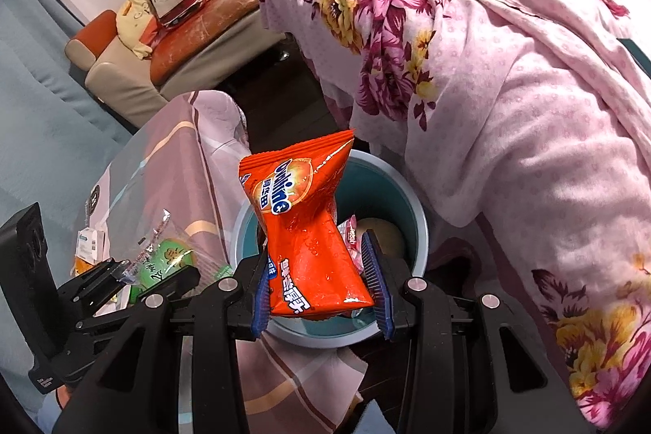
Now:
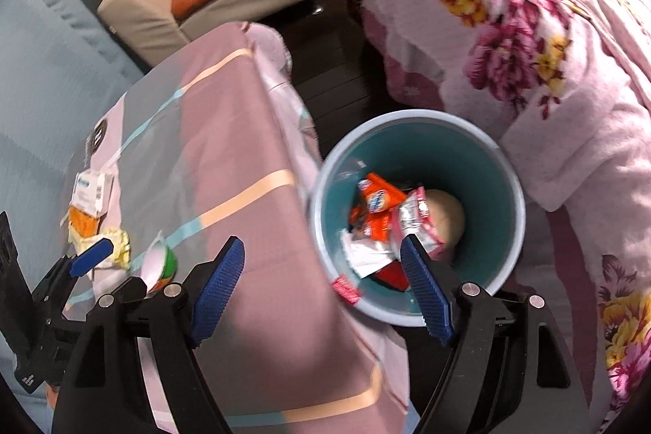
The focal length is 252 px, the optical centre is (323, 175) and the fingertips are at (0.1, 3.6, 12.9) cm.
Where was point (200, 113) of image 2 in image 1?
[155, 179]
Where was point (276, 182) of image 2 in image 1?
[194, 230]
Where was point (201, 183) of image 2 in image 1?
[155, 234]
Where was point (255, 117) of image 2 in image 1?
[186, 180]
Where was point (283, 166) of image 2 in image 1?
[200, 217]
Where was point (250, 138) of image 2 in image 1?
[183, 197]
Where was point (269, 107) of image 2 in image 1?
[202, 169]
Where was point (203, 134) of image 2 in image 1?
[156, 196]
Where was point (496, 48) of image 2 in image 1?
[370, 71]
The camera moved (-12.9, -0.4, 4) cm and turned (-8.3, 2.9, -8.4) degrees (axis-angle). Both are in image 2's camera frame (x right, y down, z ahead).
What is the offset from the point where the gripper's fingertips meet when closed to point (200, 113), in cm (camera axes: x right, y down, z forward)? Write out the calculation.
In image 1: (155, 179)
Lens distortion: too large to triangulate
Depth ≈ 28.4 cm
Right of the camera ≈ -15.4 cm
Down from the camera ≈ -7.7 cm
From the fingertips = (right, down, depth) − fingertips = (-15.4, -7.7, 28.4) − (0.1, 3.6, 12.9) = (-15.5, -11.3, 15.5) cm
Would closing now pinch that exact spot? no
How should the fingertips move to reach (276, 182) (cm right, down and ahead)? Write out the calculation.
In image 1: (194, 230)
Lens distortion: too large to triangulate
Depth ≈ 22.6 cm
Right of the camera = (x − centre x) × depth ÷ focal length = (276 − 323) × 22.6 ÷ 252 = -4.2 cm
Down from the camera = (y − centre y) × depth ÷ focal length = (182 − 175) × 22.6 ÷ 252 = 0.6 cm
From the fingertips = (right, down, depth) − fingertips = (-4.2, 0.6, 22.6) − (0.1, 3.6, 12.9) = (-4.3, -3.0, 9.7) cm
Would closing now pinch that exact spot? no
